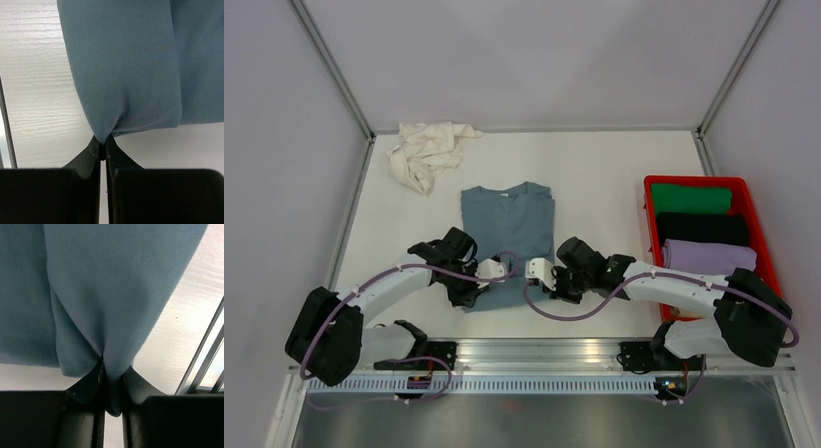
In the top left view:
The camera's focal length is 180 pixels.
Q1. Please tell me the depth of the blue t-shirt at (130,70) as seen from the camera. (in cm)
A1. The depth of the blue t-shirt at (130,70) is 13.3cm.

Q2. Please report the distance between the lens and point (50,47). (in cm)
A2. Along the camera's viewing axis, point (50,47) is 16.7cm out.

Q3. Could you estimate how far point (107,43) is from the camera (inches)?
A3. In camera coordinates, point (107,43) has a depth of 5.0in.

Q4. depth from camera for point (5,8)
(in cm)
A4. From the viewpoint of this photo, point (5,8) is 15.9cm away.

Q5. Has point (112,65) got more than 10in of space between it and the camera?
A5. no

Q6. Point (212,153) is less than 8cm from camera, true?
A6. no

